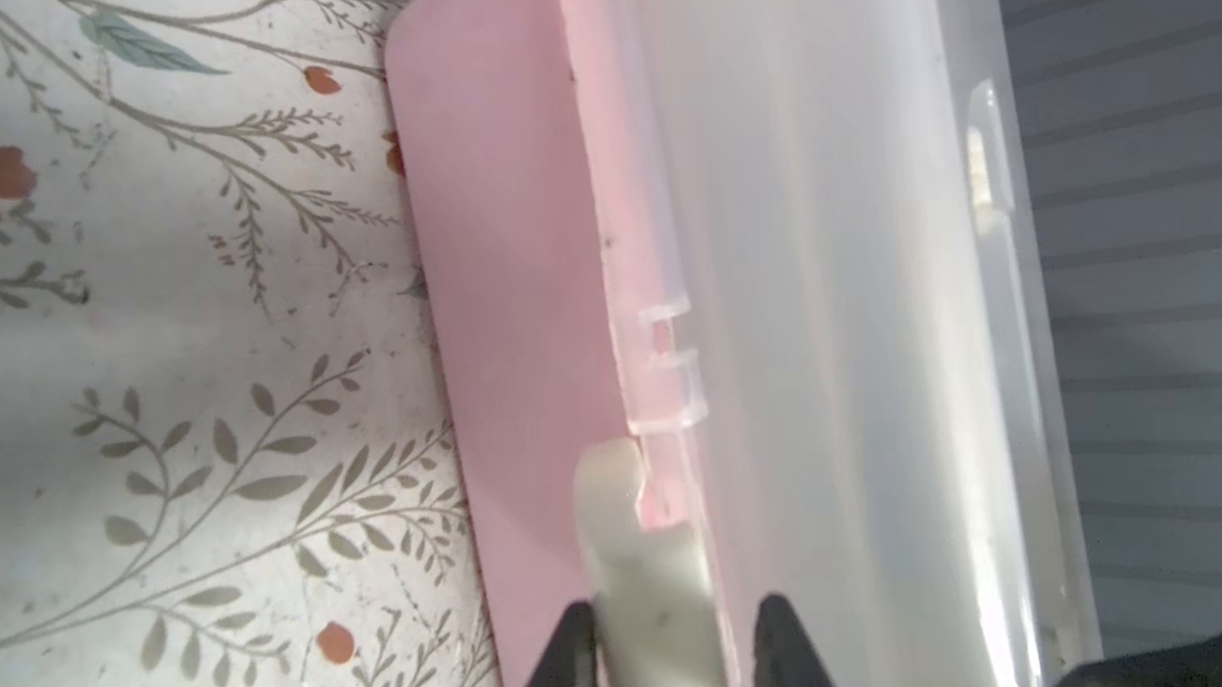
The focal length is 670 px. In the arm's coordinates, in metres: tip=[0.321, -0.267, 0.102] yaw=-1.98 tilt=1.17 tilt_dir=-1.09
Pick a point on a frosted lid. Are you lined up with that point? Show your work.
Frosted lid: pixel (814, 177)
Spot straight below the gripper: (670, 641)
Error right in the picture: about 0.011 m
Error up in the picture: about 0.066 m
Picture right, in the arm's axes = (cos(yaw), sin(yaw)) = (cos(-1.98), sin(-1.98)) = (-0.398, -0.917)
Picture up, in the arm's axes = (-sin(yaw), cos(yaw)) = (0.917, -0.398)
Move = error right * picture right + error up * picture up = 0.011 * (-0.398, -0.917) + 0.066 * (0.917, -0.398) = (0.056, -0.036) m
Goal = tip + move = (0.321, -0.267) + (0.056, -0.036) = (0.377, -0.303) m
Length of the move = sqrt(0.056^2 + (-0.036)^2) = 0.067 m
Lined up (within 0.02 m)? 0.067 >= 0.02, so no
